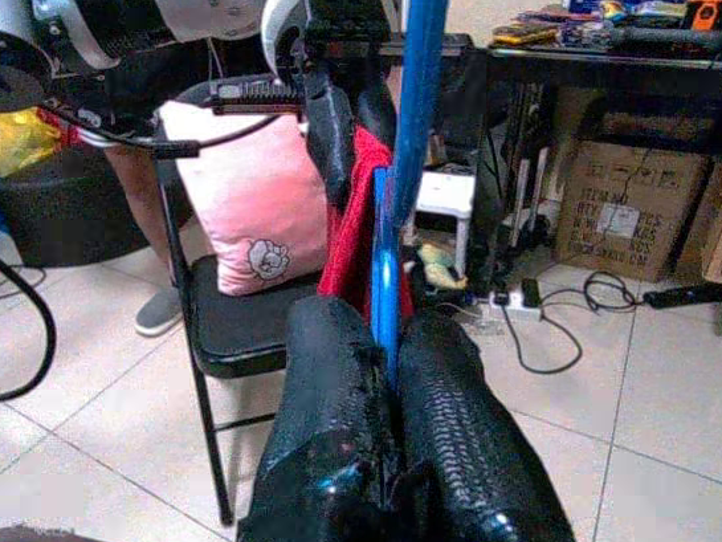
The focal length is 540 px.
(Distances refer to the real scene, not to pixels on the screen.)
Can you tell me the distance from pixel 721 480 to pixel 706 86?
73.6cm

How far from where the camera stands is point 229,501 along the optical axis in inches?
39.04

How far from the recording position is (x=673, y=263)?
1546 millimetres

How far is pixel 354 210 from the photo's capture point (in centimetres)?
13.2

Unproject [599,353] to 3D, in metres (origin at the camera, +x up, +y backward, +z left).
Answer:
(-0.198, -1.295, -0.573)

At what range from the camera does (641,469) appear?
101.6cm

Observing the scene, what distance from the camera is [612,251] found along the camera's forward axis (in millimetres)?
1545

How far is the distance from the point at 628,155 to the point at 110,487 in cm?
146.1

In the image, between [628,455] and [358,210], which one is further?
[628,455]

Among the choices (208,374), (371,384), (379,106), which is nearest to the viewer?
(371,384)

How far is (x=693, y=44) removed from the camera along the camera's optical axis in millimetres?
1052

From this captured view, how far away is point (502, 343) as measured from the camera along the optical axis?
134.1 cm

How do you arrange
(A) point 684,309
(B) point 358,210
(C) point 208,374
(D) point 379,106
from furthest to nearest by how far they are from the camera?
(A) point 684,309 > (C) point 208,374 > (D) point 379,106 > (B) point 358,210

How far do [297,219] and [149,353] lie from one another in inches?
27.19

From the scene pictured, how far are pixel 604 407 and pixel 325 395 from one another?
1.23 metres

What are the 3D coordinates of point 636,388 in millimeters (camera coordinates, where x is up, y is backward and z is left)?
(-260, -1186, -606)

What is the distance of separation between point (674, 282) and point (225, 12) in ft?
5.20

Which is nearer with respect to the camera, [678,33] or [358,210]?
[358,210]

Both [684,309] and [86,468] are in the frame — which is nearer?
[86,468]

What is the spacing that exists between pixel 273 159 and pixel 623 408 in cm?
88.6

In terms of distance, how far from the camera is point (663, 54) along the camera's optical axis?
108.0 cm

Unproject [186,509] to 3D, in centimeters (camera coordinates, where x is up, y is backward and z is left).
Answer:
(-44.8, -97.3, 32.8)

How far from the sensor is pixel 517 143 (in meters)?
1.40
